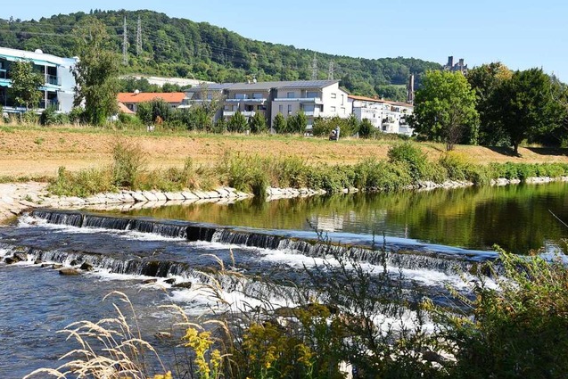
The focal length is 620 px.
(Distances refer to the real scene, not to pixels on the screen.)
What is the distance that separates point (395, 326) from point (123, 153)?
17.9m

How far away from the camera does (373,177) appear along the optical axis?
35.0 meters

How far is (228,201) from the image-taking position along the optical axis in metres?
26.0

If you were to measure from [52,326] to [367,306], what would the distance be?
651 cm

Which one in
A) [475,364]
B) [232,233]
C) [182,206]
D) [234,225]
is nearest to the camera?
[475,364]

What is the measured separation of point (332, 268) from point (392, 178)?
3152 centimetres

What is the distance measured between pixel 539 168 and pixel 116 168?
1571 inches

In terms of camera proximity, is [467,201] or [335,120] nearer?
[467,201]

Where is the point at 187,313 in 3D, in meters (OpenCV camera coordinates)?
(-1.56, 2.01, 10.00)

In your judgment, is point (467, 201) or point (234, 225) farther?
point (467, 201)

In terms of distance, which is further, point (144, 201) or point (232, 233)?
point (144, 201)

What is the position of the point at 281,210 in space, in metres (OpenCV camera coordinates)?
(-0.10, 0.82, 23.78)

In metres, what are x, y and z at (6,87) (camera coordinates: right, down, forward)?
(-24.73, -9.07, 55.08)

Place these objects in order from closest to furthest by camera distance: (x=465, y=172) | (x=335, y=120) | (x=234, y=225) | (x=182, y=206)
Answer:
(x=234, y=225) < (x=182, y=206) < (x=465, y=172) < (x=335, y=120)

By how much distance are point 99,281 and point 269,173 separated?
717 inches

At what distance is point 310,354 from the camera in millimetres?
4062

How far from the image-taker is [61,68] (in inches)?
2384

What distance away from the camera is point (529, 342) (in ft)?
13.3

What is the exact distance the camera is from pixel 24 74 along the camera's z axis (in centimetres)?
5164

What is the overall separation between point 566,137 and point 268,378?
7190 centimetres

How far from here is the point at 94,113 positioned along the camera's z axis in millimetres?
43697

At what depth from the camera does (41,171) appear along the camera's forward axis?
25085mm

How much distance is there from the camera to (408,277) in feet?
41.6
